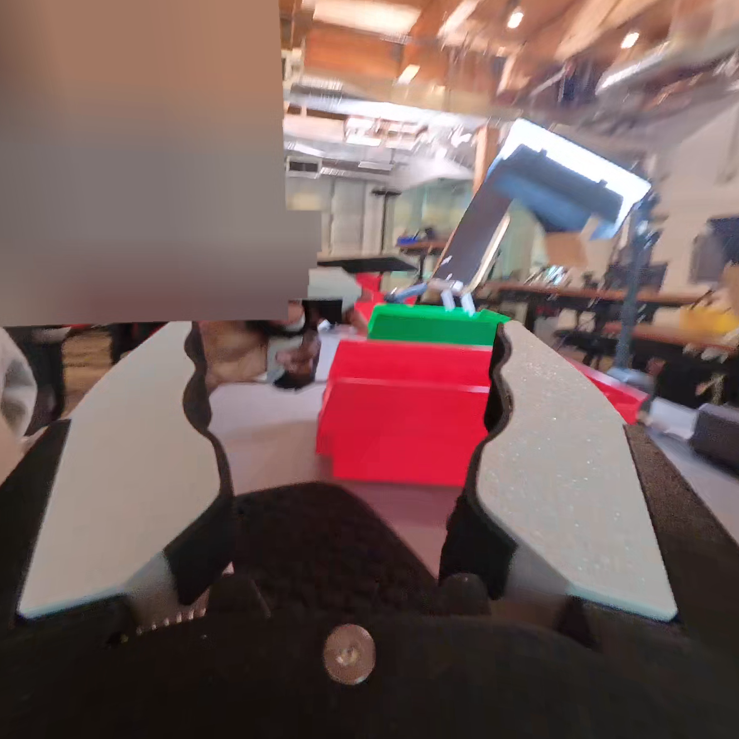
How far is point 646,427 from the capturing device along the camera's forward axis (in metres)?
0.652

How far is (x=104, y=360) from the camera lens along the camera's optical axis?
360.4 cm

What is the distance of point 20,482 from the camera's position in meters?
0.072

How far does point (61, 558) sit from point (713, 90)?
6.249 m

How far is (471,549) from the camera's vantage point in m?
0.078

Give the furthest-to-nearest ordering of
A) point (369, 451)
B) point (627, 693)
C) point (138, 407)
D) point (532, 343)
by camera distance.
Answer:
point (369, 451), point (532, 343), point (138, 407), point (627, 693)

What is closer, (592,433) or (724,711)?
(724,711)

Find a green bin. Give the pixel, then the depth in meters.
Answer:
(432,323), 0.952 meters

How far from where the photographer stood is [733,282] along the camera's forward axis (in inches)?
72.15

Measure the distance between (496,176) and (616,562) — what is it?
1.096 meters

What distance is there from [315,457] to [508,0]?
16.975ft

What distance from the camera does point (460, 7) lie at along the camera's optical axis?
356.7 centimetres

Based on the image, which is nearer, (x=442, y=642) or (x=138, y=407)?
(x=442, y=642)

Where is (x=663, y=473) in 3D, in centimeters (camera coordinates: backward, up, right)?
(-8.1, -1.8, 5.0)

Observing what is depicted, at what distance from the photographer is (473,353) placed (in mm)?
608

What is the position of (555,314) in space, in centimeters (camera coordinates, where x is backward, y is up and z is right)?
(-465.3, 58.2, 187.3)

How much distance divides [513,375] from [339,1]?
5.373m

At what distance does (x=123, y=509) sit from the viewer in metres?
0.070

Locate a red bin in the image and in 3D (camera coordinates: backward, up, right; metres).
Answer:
(404, 418), at (-0.409, -0.042, 0.029)
